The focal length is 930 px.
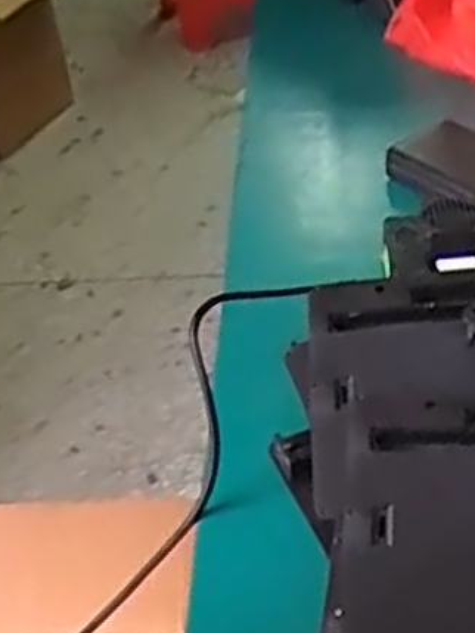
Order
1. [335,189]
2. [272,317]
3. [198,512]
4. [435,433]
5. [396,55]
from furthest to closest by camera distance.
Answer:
[396,55] → [335,189] → [272,317] → [198,512] → [435,433]

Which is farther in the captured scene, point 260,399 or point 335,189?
point 335,189

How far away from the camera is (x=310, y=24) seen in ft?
3.512

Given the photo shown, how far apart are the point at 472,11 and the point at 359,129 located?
5.56 inches

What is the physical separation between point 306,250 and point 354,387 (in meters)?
0.251

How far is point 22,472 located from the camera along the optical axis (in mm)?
1580

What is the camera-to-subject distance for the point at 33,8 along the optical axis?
2442 millimetres

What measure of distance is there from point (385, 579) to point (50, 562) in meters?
0.664

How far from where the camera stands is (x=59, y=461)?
1573 mm

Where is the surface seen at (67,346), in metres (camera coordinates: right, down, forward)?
(-0.318, 0.060, 1.817)

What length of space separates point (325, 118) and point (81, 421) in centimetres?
88.6

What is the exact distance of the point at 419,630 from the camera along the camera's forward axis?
39.6cm

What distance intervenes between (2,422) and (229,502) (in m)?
1.242

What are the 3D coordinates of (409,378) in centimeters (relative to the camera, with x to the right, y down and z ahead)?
(8.9, 3.2, 48.0)

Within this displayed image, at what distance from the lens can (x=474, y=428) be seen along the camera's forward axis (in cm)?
43.5

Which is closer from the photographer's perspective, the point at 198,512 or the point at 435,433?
the point at 435,433

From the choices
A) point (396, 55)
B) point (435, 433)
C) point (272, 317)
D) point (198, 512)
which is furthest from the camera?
point (396, 55)

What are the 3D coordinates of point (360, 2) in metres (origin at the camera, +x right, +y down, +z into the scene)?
(0.132, -0.327, 1.027)

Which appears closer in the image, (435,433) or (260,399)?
(435,433)

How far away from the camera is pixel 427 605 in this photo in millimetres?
400

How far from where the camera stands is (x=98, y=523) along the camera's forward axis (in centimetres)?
99.9

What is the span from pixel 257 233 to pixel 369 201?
0.093 m

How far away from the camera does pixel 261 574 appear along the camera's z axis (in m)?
0.448
